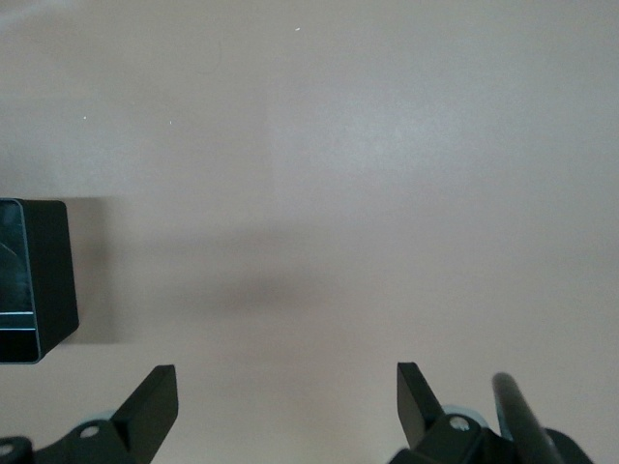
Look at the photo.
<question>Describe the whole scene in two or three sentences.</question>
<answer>The photo looks at a plain, pale, slightly shiny surface that is mostly empty. A black open container is partly in view at the left edge, casting a soft shadow. Dark gripper parts show along the bottom.</answer>
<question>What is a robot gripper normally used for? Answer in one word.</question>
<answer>Grasping</answer>
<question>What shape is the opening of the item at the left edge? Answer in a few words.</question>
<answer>Rectangular with rounded corners</answer>
<question>How much more distant than the box at (40, 280) is pixel (57, 406)?</question>
<answer>roughly 14cm</answer>
